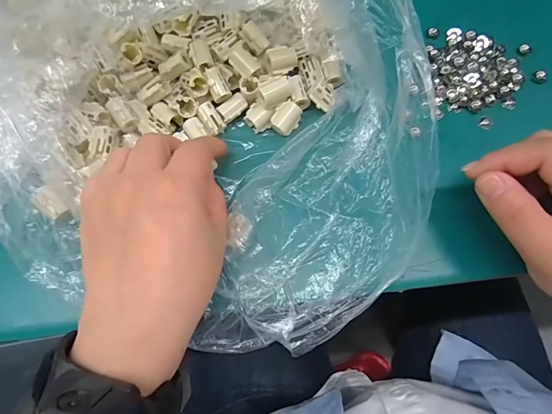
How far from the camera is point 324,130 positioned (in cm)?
26.6

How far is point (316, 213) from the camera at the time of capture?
25.0 cm

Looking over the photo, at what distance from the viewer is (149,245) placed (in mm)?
182

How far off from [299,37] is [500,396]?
0.289 meters

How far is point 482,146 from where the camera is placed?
265 millimetres

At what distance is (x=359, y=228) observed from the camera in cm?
24.5

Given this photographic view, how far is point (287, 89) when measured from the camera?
0.261 meters

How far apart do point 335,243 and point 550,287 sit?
0.395ft

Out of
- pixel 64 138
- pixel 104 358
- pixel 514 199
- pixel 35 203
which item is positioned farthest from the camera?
pixel 64 138

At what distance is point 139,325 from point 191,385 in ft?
1.132

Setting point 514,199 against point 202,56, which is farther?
point 202,56

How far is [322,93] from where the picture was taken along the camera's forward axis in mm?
262

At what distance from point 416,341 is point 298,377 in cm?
16.2

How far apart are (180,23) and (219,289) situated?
18.7 centimetres

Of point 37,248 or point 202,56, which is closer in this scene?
point 37,248

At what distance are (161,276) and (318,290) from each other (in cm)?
10.2

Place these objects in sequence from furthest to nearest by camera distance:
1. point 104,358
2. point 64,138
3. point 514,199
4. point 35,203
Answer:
point 64,138
point 35,203
point 514,199
point 104,358

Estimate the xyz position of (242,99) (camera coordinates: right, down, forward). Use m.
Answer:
(-0.024, -0.079, 0.271)

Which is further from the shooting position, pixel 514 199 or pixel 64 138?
pixel 64 138

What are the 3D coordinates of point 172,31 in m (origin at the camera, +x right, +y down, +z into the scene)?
(-0.076, -0.129, 0.270)

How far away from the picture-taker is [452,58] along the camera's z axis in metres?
0.279

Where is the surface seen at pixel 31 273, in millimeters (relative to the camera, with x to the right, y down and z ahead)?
(-148, 40, 223)

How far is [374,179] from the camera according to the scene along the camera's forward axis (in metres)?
0.246
